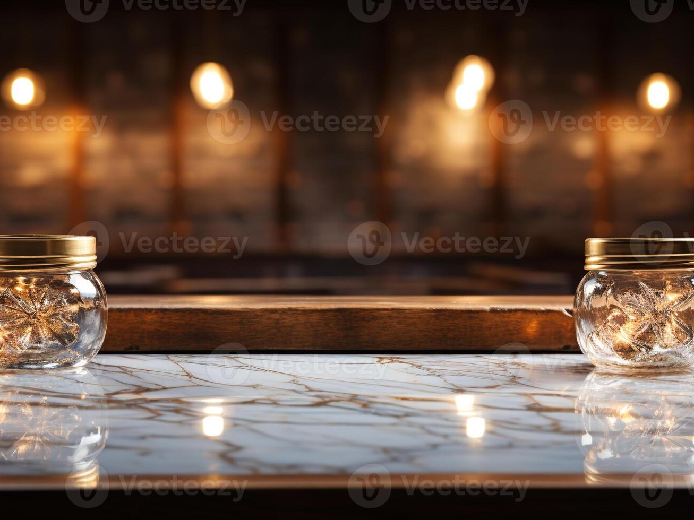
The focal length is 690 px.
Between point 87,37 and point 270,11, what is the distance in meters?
1.41

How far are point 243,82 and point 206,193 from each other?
0.90m

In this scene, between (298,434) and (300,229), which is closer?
(298,434)

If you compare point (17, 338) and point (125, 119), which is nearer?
point (17, 338)

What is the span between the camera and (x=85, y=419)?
72cm

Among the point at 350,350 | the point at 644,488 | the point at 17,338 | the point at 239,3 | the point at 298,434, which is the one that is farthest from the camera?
the point at 239,3

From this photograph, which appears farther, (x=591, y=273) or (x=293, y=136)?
(x=293, y=136)

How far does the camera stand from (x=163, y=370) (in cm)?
105

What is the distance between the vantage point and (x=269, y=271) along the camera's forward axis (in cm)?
541

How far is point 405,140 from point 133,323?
435 cm

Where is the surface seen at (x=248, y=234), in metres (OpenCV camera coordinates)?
(-0.76, -0.20, 5.33)

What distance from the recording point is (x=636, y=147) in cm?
539

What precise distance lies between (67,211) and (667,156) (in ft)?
15.2

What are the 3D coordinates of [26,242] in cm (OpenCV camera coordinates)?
(-44, -2, 95)

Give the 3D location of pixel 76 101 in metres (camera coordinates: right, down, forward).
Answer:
(-2.07, -1.22, 5.25)

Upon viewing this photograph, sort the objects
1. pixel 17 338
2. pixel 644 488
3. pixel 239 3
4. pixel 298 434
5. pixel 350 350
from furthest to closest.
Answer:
pixel 239 3
pixel 350 350
pixel 17 338
pixel 298 434
pixel 644 488

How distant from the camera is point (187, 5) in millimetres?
5240

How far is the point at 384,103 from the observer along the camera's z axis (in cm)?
533

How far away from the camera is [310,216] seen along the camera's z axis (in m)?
5.37

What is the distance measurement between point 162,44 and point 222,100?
68 centimetres

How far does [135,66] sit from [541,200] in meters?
3.30

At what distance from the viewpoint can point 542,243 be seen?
5397 millimetres

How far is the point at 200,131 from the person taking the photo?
530 centimetres
